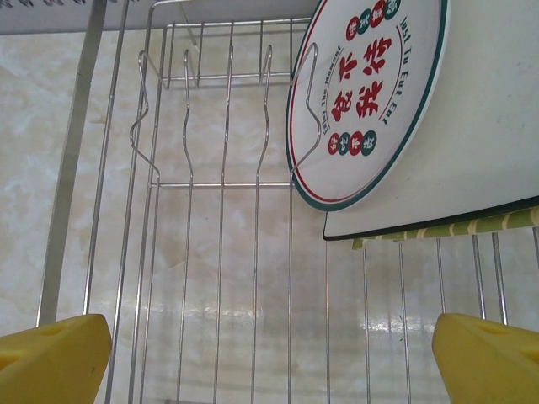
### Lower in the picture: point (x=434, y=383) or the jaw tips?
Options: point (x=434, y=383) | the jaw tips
point (x=434, y=383)

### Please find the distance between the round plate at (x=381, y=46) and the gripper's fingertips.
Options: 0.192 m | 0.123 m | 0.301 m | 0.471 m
0.192 m

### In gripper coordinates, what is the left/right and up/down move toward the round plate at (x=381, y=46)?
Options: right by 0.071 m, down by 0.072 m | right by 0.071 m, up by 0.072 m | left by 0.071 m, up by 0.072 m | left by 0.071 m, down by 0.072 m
right by 0.071 m, up by 0.072 m

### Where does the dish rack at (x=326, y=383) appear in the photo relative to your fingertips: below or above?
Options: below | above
below

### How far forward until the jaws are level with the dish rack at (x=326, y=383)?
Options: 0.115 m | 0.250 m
0.115 m

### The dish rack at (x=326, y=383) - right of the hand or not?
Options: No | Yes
Yes

